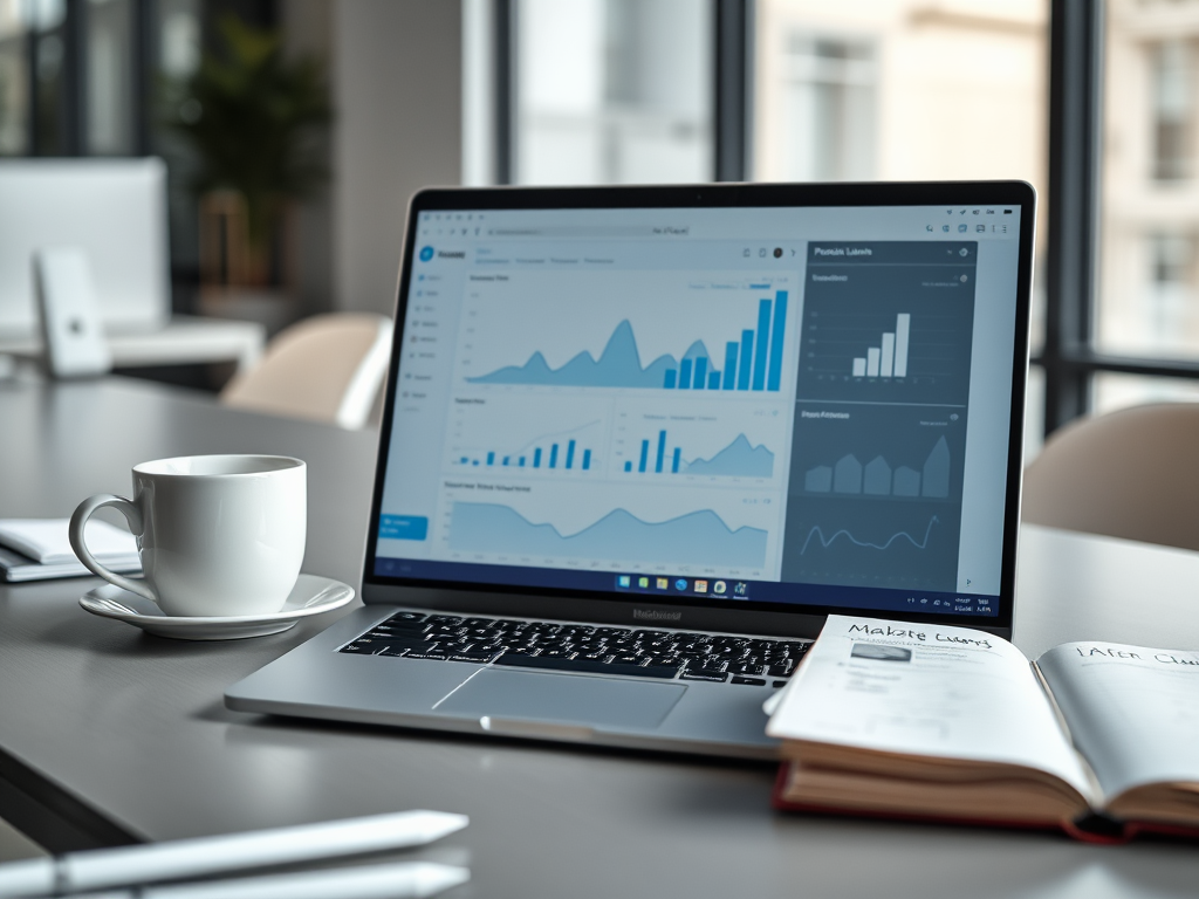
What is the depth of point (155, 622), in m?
0.824
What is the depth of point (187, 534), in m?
0.798
